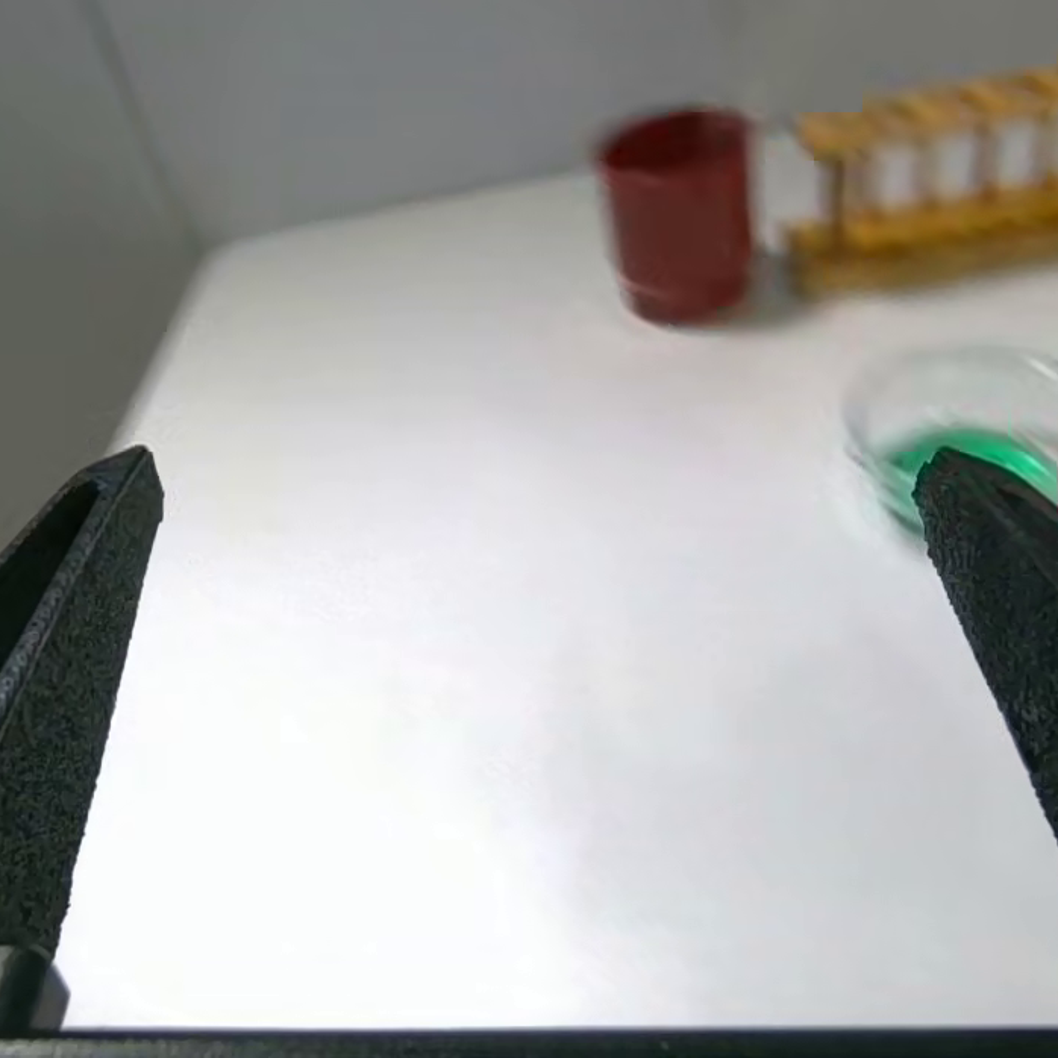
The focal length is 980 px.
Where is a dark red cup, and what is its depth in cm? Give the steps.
Location: (693, 229)
Edges: (672, 113), (678, 322)
Span in the image = √((678 − 672)² + (322 − 113)²) = 209 px
Actual span ≈ 11.1 cm
Depth = focal length × actual span ÷ span in the image = 980 × 11.1 ÷ 209 = 52.0 cm
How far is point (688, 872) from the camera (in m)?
0.301
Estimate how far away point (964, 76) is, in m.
0.633
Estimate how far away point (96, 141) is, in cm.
71.9
